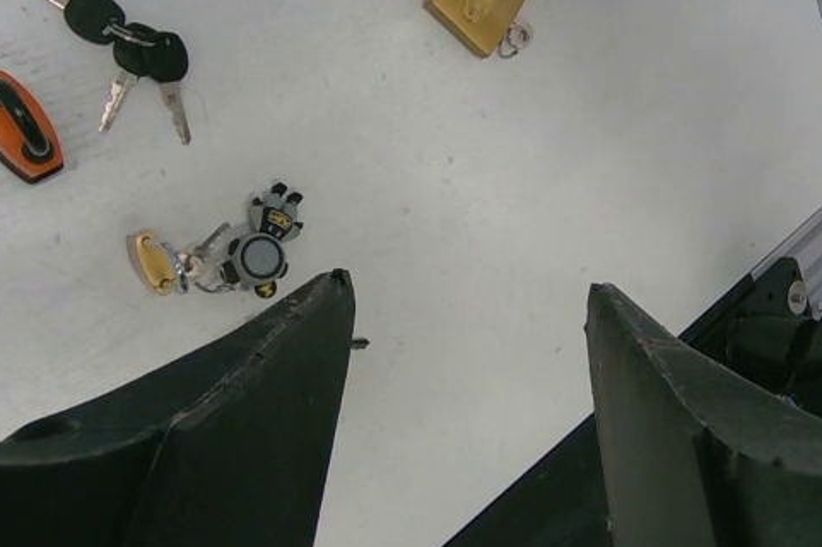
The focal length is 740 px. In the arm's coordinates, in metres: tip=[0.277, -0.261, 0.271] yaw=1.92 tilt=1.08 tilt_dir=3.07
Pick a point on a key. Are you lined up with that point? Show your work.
Key: at (89, 11)
Going straight down, the gripper lands at: (177, 267)
Offset right in the image ≈ -0.037 m
Offset up in the image ≈ 0.117 m
Image right, in the arm's axes = (cos(yaw), sin(yaw)) = (cos(1.92), sin(1.92)) = (-0.342, 0.940)
Image up, in the arm's axes = (-sin(yaw), cos(yaw)) = (-0.940, -0.342)
Move = offset right × image right + offset up × image up = -0.037 × (-0.342, 0.940) + 0.117 × (-0.940, -0.342) = (-0.097, -0.075) m
New position = tip + move = (0.277, -0.261) + (-0.097, -0.075) = (0.180, -0.336) m
Distance to move = √((-0.097)² + (-0.075)²) = 0.123 m
Lined up (within 0.02 m)? 0.123 ≥ 0.02, so no
